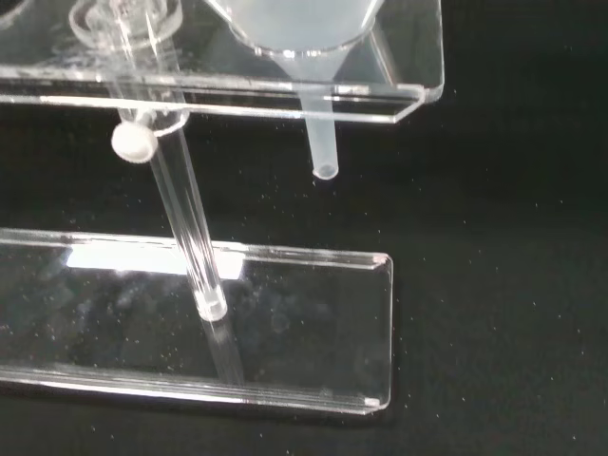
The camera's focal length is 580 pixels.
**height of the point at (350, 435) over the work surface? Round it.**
0.00 m

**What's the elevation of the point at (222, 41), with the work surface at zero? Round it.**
0.18 m

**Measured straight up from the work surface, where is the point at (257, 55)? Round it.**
0.18 m

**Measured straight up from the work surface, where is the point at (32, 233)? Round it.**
0.00 m

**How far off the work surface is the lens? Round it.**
0.28 m

